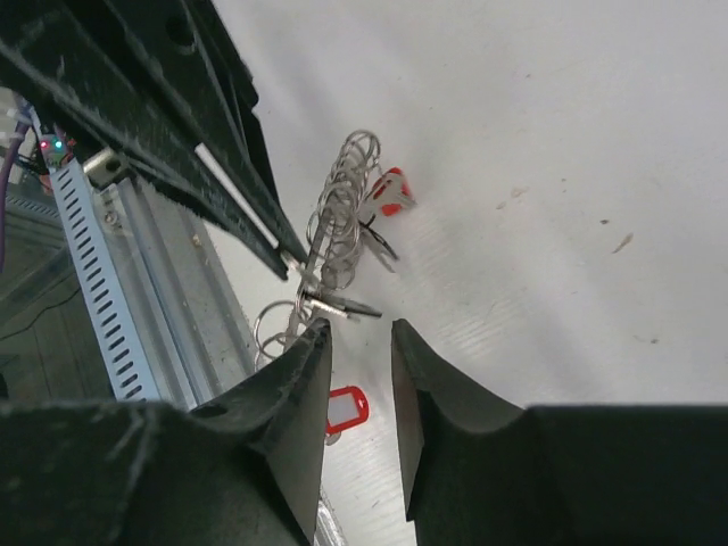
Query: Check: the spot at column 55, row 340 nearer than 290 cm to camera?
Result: Yes
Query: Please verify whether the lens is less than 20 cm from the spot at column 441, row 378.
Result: Yes
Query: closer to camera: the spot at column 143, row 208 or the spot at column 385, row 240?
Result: The spot at column 385, row 240
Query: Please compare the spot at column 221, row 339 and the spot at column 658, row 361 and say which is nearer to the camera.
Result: The spot at column 658, row 361
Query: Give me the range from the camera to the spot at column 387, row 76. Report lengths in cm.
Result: 32.4 cm
